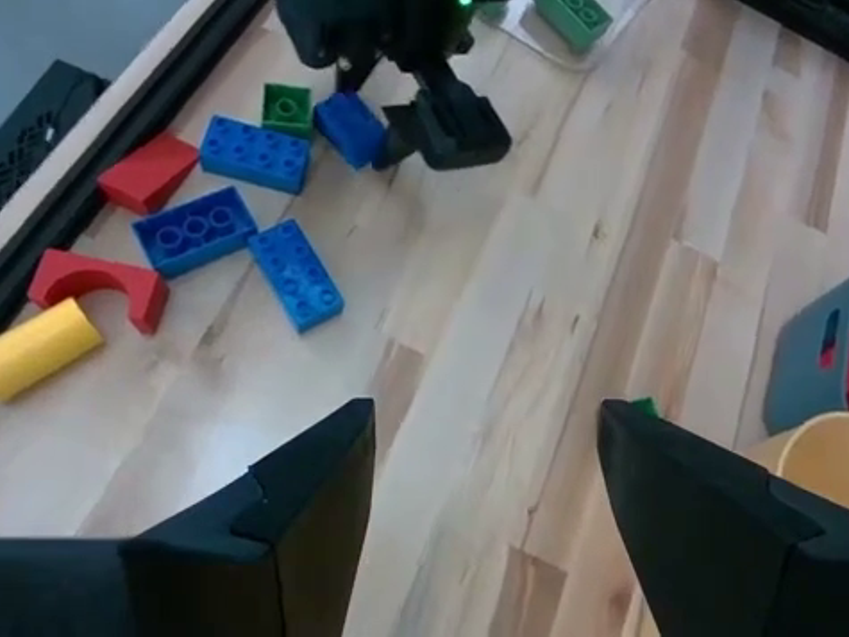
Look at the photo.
Up or down in the image: which way must the red arch block at (97, 285) move to reach the red wedge block at (149, 169)? Up.
which way sideways does the red wedge block at (149, 169) need to go in the picture to line up with the gripper? Right.
If the yellow cylinder block at (29, 344) is moved to line up with the still gripper, must that move be to the right? Yes.
What 3D move in camera directions (left/right, up/down, forward/back) takes the yellow cylinder block at (29, 344) to the position of the red arch block at (97, 285)? I need it in m. Right: 0.014 m, then up: 0.033 m, then forward: 0.036 m.
